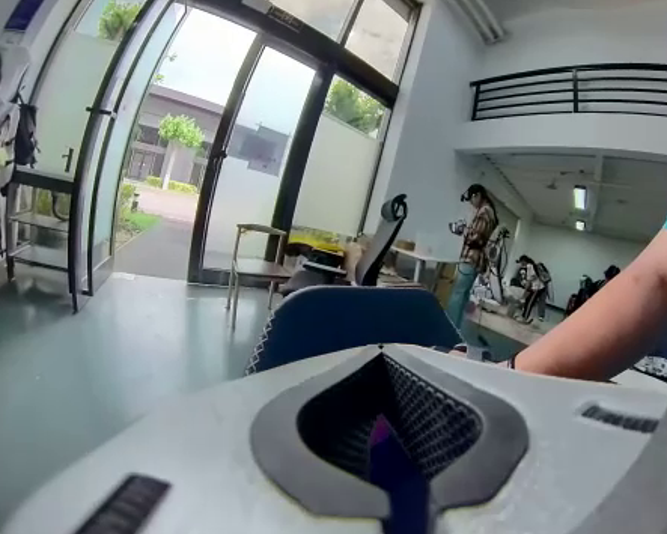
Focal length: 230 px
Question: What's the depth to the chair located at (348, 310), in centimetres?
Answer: 29 cm

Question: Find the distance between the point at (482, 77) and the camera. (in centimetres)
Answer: 232 cm

